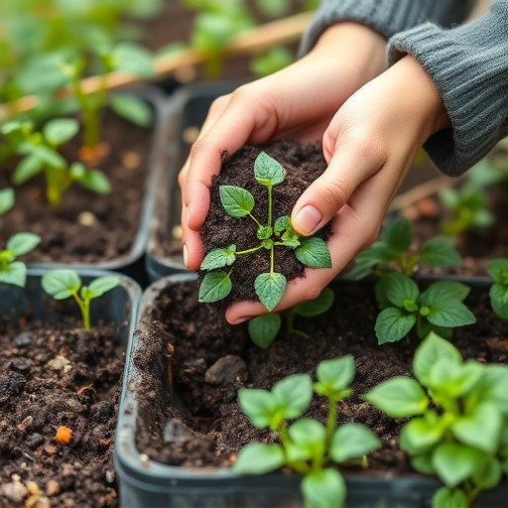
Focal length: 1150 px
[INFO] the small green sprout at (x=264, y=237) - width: 2.6 inches
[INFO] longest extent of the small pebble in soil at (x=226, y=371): 1.0 inches
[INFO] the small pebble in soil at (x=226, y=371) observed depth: 27.2 inches
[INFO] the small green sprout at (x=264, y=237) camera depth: 25.2 inches
